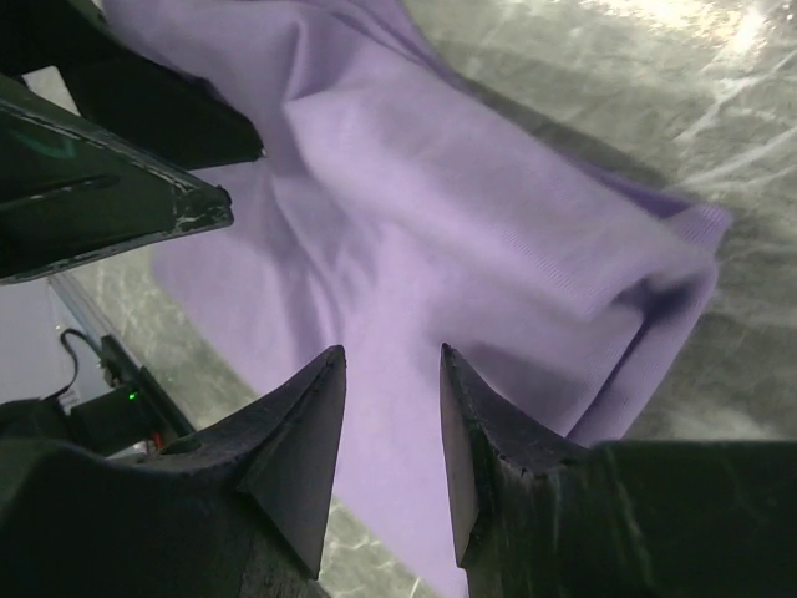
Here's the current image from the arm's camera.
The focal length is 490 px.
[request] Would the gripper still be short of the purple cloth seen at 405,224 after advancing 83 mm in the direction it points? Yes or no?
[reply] No
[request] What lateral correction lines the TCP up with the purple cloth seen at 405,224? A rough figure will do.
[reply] Should be 4 mm right.
